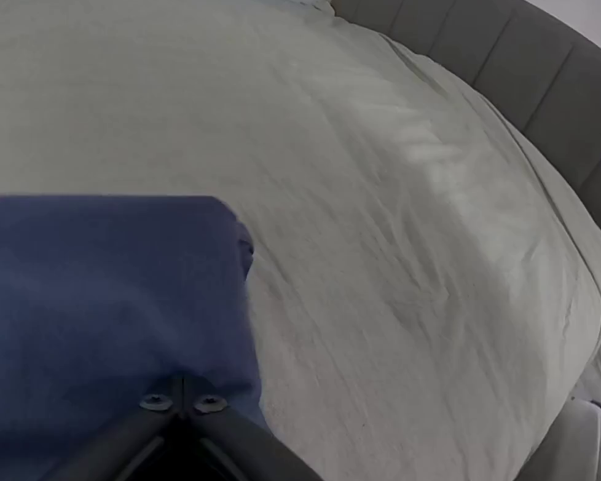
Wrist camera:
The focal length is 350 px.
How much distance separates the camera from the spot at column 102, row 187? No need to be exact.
Roughly 20 centimetres.
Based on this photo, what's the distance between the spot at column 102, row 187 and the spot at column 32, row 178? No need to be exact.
Roughly 5 centimetres.
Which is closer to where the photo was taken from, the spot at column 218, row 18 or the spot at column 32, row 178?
The spot at column 32, row 178.
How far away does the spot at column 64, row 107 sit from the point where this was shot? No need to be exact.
Roughly 23 centimetres.
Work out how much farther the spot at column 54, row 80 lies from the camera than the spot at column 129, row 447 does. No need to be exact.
Roughly 19 centimetres.
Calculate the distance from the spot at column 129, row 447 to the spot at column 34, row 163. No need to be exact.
Roughly 21 centimetres.
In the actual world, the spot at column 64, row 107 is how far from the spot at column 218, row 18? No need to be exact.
Roughly 40 centimetres.
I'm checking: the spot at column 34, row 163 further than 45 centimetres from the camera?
No.
